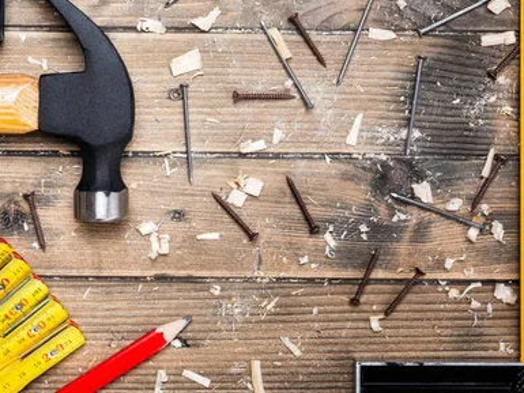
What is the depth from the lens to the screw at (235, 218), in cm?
79.2
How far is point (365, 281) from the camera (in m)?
0.793
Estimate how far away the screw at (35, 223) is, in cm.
79.0
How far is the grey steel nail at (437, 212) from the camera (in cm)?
79.5
